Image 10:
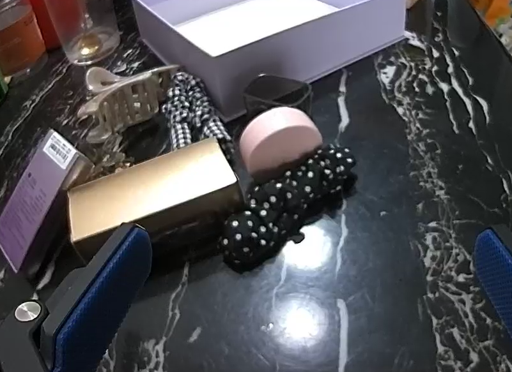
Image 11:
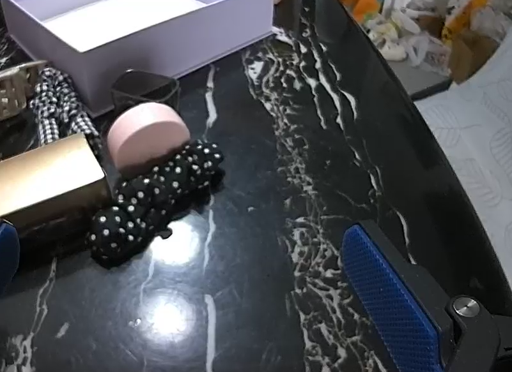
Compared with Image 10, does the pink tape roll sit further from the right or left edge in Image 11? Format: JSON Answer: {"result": "right"}
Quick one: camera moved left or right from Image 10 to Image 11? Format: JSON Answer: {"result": "right"}
